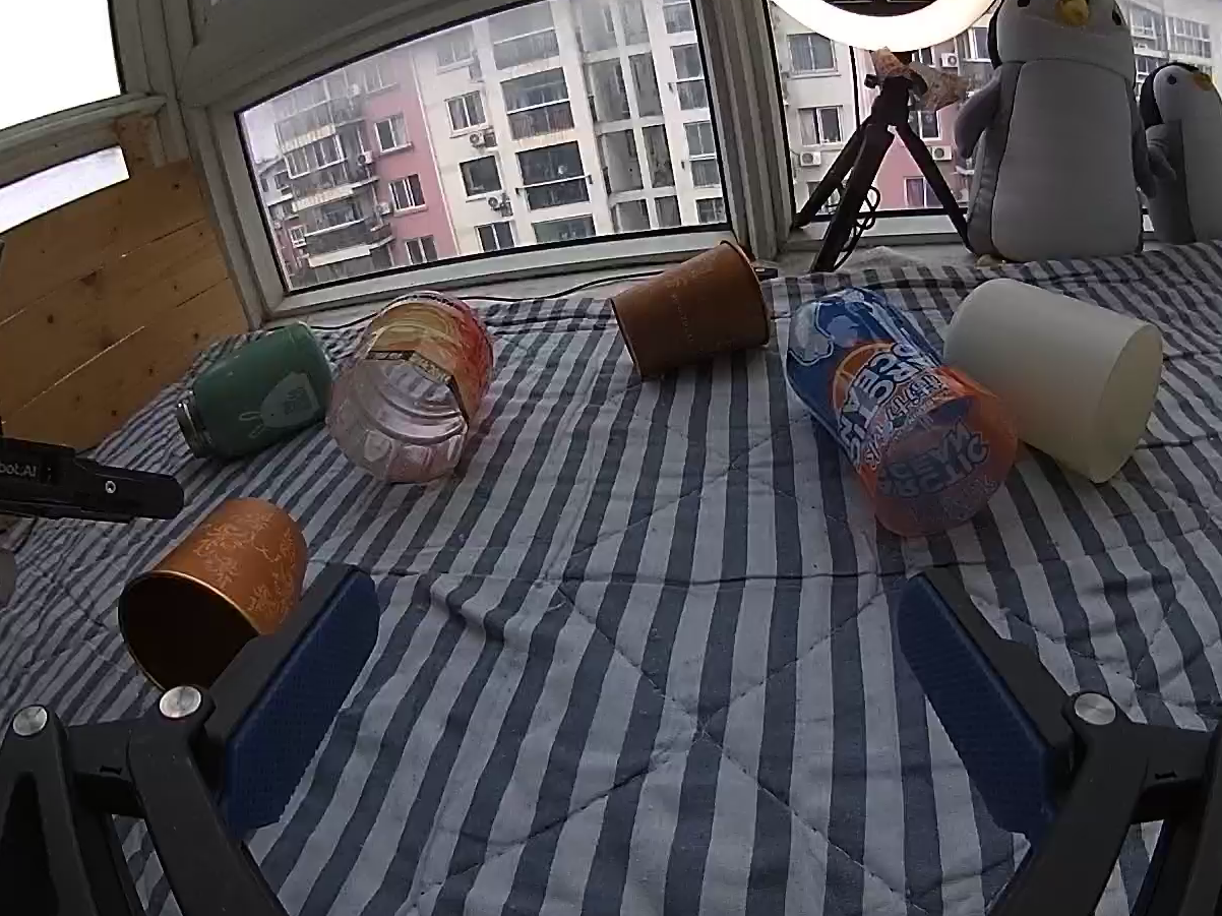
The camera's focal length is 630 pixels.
Q1. If the arm must grab whichever item is horizontally nearer the left edge of the image, which does it take, the green steel flask or the brown paper cup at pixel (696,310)?
A1. the green steel flask

Q2. If this image were mirrored left-to-right, would the brown paper cup then be to the right or left of the green steel flask?
A2. left

